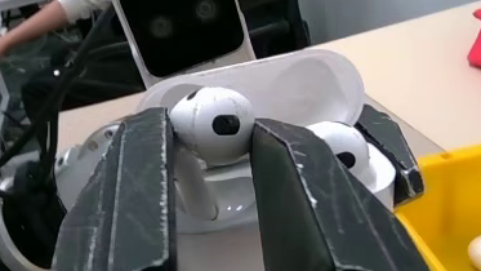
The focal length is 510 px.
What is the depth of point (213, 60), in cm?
19.3
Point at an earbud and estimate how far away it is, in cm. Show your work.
Position in the image: (213, 115)
Opposite edges: (196, 89), (238, 161)
Apparent span = √((238 - 196)² + (161 - 89)²) = 83 px
Physical span ≈ 1.7 cm
Depth = focal length × physical span / apparent span = 510 × 1.7 / 83 = 10.4 cm
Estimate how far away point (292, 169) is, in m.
0.075
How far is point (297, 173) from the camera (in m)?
0.073
